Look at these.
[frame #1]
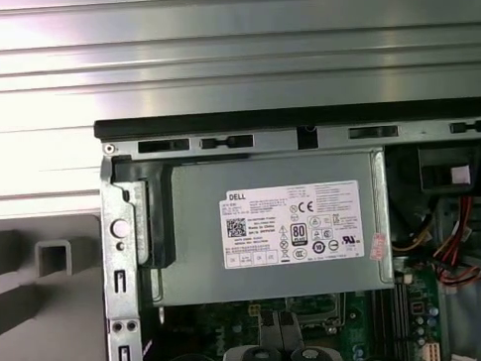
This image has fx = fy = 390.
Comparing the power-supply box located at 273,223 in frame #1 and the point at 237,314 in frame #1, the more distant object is the point at 237,314 in frame #1.
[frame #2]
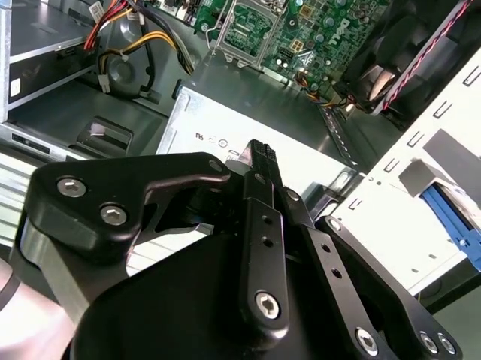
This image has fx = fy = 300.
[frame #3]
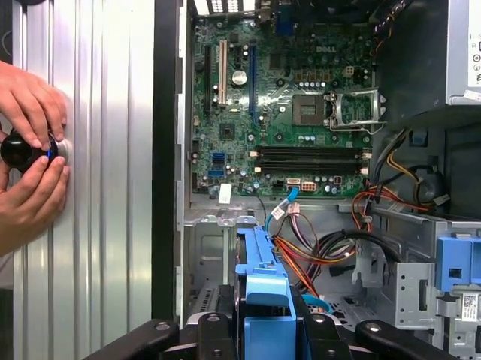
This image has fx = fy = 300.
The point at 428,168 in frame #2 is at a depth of three hundred sixty-three millimetres.
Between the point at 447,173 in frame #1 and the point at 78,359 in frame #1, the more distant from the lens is the point at 78,359 in frame #1.
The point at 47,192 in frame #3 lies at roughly three hundred ninety-four millimetres from the camera.
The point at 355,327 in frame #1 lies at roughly three hundred fifty millimetres from the camera.
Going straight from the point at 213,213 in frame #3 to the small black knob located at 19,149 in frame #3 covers two hundred seventy millimetres.
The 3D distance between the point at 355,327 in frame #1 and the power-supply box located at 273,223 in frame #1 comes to one hundred ninety-four millimetres.
